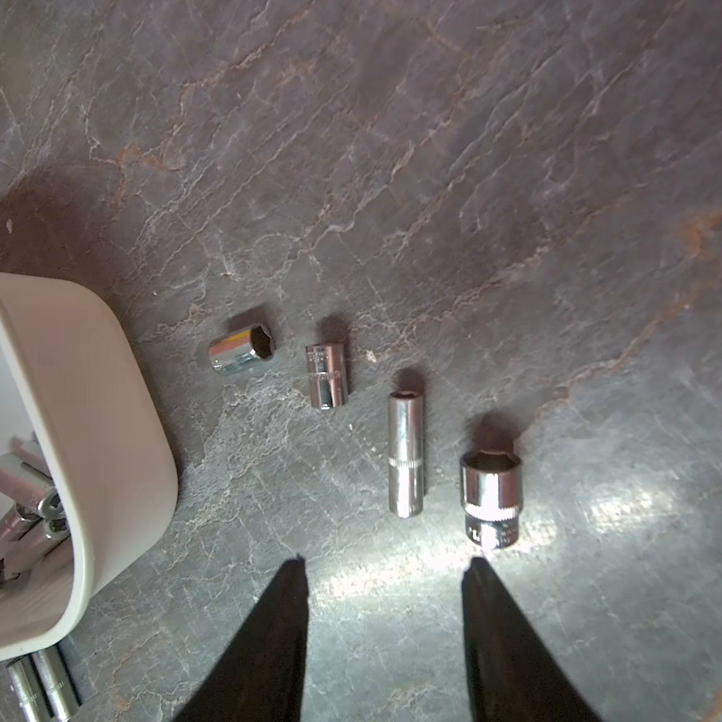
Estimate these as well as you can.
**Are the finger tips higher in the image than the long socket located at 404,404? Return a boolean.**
False.

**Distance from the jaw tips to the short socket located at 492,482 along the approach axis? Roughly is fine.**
5 cm.

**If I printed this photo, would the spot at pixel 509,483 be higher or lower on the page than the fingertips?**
Higher.

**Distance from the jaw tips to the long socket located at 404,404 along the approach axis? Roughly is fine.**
8 cm.

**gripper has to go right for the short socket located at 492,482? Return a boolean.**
True

